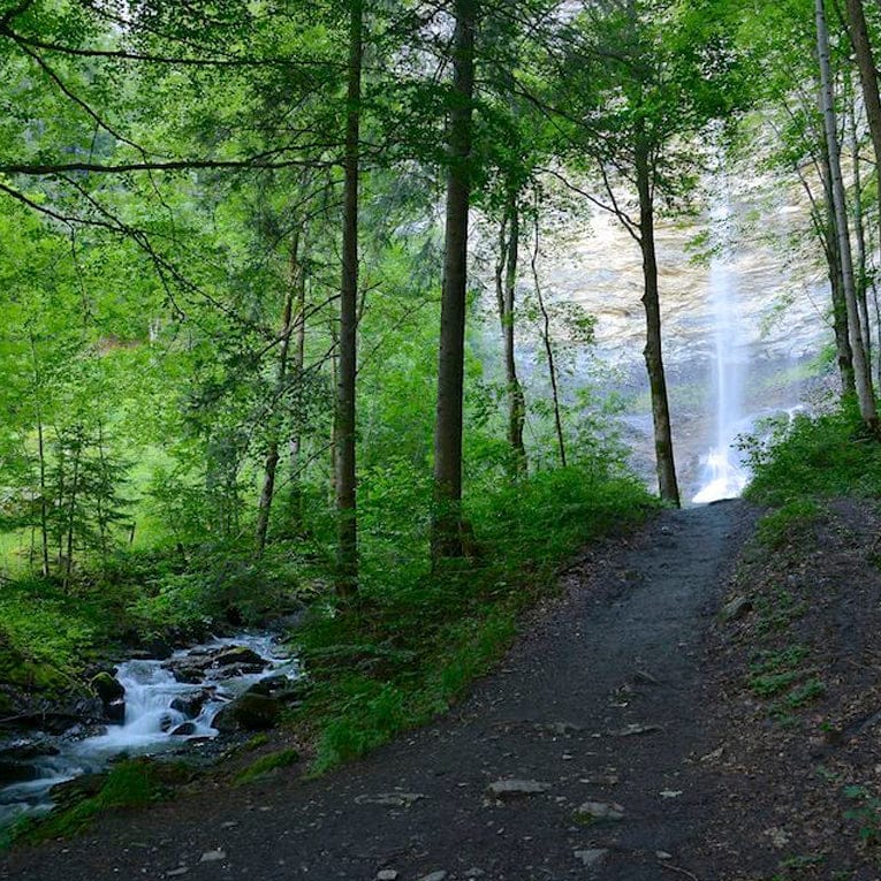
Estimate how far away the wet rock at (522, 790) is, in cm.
483.2
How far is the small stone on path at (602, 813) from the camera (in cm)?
432.4
